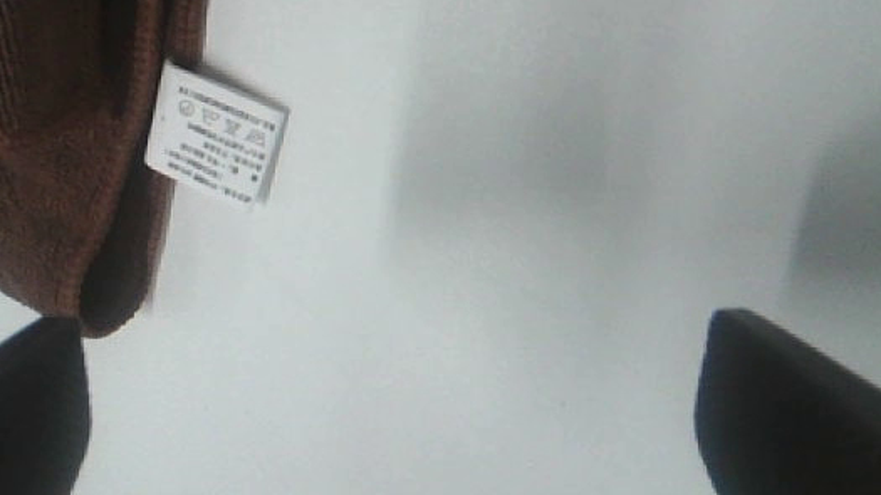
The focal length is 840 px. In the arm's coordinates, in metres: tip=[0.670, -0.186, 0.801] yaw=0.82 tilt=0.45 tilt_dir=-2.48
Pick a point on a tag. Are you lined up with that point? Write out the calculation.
Tag: pixel (215, 136)
Going straight down, the gripper lands at: (502, 243)
Gap right in the picture ≈ -0.065 m
Gap up in the picture ≈ 0.014 m
Picture right, in the arm's axes = (cos(yaw), sin(yaw)) = (cos(0.82), sin(0.82)) = (0.682, 0.731)
Picture up, in the arm's axes = (-sin(yaw), cos(yaw)) = (-0.731, 0.682)
Move = gap right × picture right + gap up × picture up = -0.065 × (0.682, 0.731) + 0.014 × (-0.731, 0.682) = (-0.055, -0.038) m
Goal = tip + move = (0.670, -0.186) + (-0.055, -0.038) = (0.615, -0.224) m
Distance to move = √((-0.055)² + (-0.038)²) = 0.067 m
Lined up (within 0.02 m)? 0.067 ≥ 0.02, so no
